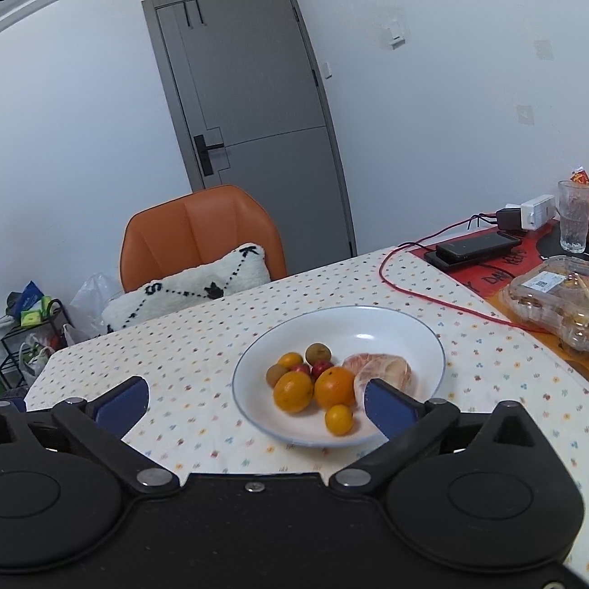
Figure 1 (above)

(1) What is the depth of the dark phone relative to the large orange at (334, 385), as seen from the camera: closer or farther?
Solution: farther
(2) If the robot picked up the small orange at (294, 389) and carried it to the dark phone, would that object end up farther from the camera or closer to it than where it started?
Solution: farther
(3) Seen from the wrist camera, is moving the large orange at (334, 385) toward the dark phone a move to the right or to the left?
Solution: right
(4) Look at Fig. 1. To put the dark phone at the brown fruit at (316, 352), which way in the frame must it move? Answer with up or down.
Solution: down
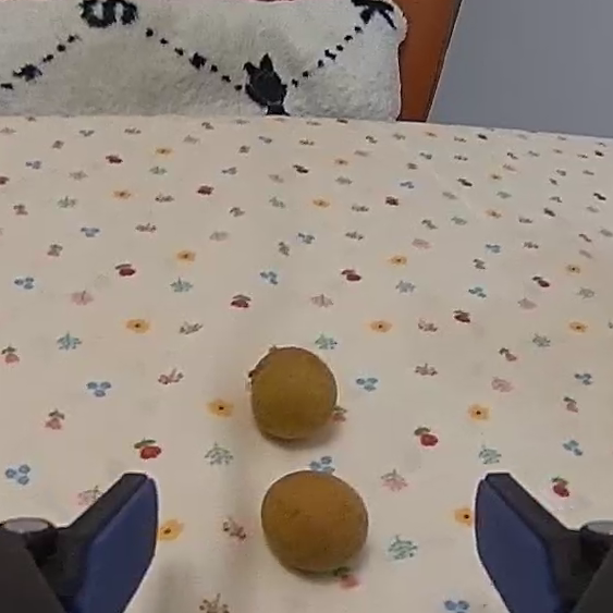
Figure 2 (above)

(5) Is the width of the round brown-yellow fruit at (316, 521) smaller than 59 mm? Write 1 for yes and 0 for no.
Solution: 1
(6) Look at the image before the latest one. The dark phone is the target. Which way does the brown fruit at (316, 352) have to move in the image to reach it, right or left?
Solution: right
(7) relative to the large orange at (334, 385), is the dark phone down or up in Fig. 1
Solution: up
